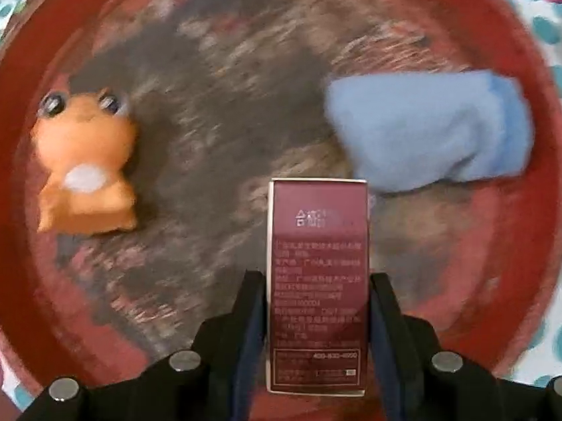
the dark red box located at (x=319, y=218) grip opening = 28 millimetres.
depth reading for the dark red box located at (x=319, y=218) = 113 millimetres.
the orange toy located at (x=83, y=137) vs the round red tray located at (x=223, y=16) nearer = The orange toy.
